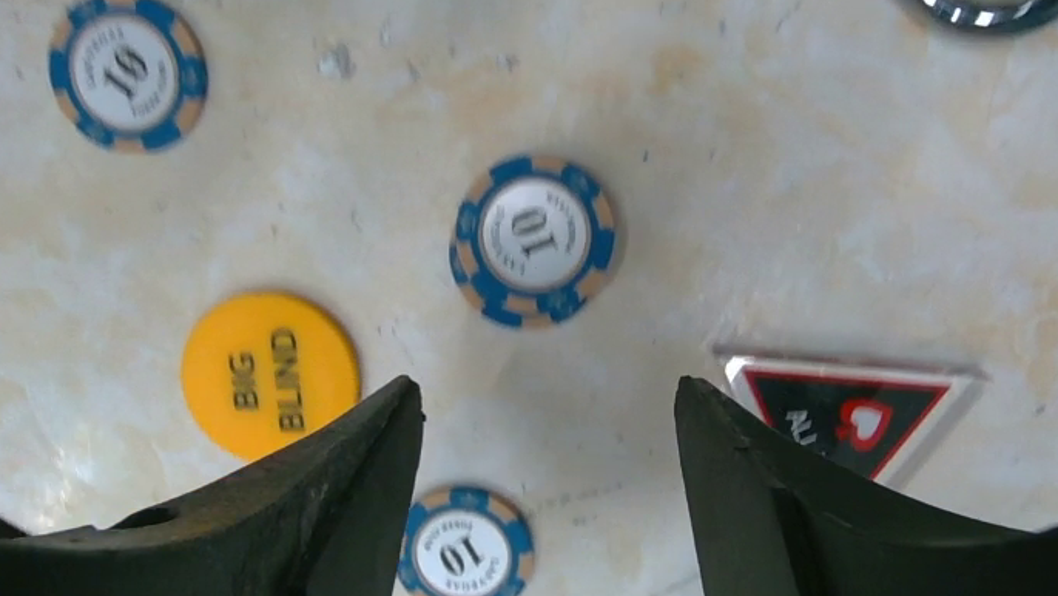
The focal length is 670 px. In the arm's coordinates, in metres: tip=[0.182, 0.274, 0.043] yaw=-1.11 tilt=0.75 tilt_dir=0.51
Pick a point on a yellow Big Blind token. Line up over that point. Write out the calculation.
Yellow Big Blind token: at (272, 369)
Going straight down, the gripper lands at: (558, 359)
Error right in the picture ≈ -0.077 m
Error up in the picture ≈ -0.003 m
Picture right, in the arm's axes = (cos(yaw), sin(yaw)) = (cos(-1.11), sin(-1.11)) = (0.445, -0.896)
Picture up, in the arm's axes = (-sin(yaw), cos(yaw)) = (0.896, 0.445)
Move = error right × picture right + error up × picture up = -0.077 × (0.445, -0.896) + (-0.003) × (0.896, 0.445) = (-0.037, 0.068) m
Goal = tip + move = (0.182, 0.274) + (-0.037, 0.068) = (0.145, 0.342) m
Distance to move = √((-0.037)² + 0.068²) = 0.077 m
Already lined up (within 0.02 m)? 0.077 ≥ 0.02, so no
